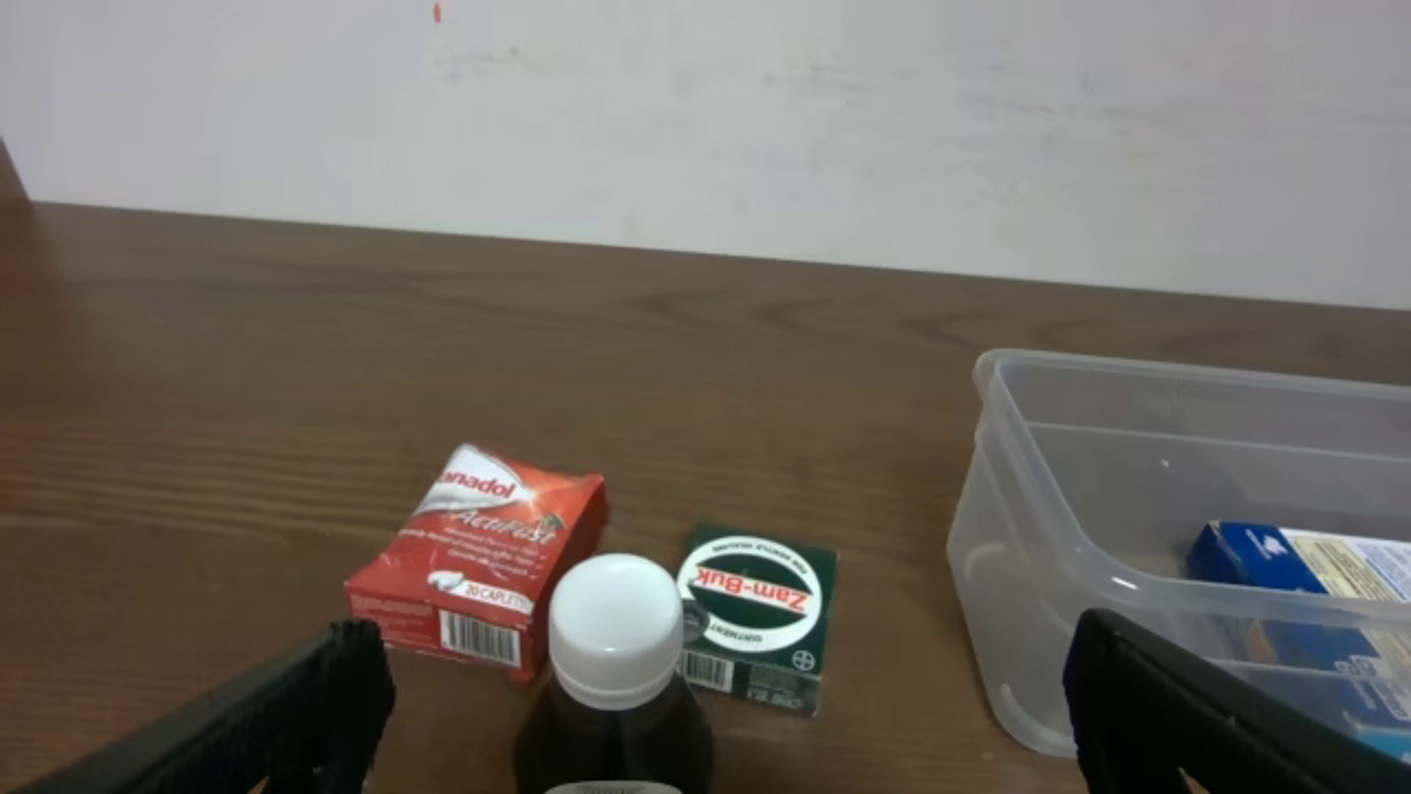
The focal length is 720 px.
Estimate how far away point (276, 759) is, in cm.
7.2
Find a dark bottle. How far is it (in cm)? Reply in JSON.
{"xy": [614, 735], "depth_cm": 16.4}
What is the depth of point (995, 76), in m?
0.53
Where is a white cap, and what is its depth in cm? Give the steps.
Location: (614, 609)
Edge pixels: (616, 554), (616, 709)
Size in the image = 709 - 554 = 155 px
Real size ~ 3.4 cm
Depth = focal length * real size / size in the image = 720 * 3.4 / 155 = 15.8 cm
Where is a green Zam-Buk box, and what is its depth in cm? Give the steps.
Location: (757, 581)
Edge pixels: (735, 696), (771, 539)
Size in the image = sqrt((771 - 735)**2 + (696 - 539)**2) = 161 px
Real size ~ 6.3 cm
Depth = focal length * real size / size in the image = 720 * 6.3 / 161 = 28.2 cm
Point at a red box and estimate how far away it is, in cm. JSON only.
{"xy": [453, 592], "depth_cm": 25.4}
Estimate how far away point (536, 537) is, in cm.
27.6
